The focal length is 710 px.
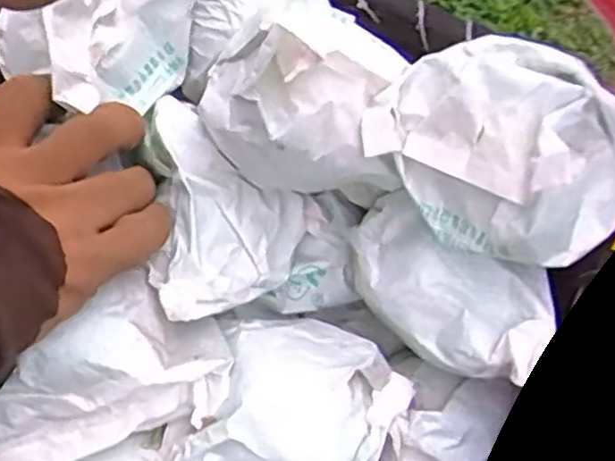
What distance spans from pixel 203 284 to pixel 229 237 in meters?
0.029

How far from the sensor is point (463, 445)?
0.349m

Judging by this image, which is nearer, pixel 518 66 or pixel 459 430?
pixel 518 66

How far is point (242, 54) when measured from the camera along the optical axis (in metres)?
0.325

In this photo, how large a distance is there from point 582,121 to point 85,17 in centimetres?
23.7

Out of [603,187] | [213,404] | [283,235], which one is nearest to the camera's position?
[603,187]

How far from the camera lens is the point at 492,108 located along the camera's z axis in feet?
0.972

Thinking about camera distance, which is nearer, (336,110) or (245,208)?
(336,110)

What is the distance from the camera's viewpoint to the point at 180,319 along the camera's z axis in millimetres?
332

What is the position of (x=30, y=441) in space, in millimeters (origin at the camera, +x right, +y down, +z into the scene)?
(-128, 98, 321)

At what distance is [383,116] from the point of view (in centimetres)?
31.6

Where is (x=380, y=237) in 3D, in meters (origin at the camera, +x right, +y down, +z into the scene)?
(0.037, 0.003, 0.365)

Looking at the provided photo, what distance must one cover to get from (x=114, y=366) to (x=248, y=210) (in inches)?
4.03

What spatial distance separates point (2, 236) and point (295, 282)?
16.8 centimetres

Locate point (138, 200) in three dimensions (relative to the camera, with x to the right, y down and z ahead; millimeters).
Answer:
(-79, -14, 326)

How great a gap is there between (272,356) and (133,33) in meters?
0.185

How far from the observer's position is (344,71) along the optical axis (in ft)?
1.043

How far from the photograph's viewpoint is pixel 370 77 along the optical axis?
1.053ft

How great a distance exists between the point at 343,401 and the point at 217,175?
12.8cm

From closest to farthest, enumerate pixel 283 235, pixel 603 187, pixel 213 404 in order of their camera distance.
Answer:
pixel 603 187
pixel 213 404
pixel 283 235

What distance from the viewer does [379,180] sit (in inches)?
13.28

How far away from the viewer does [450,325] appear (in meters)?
0.337
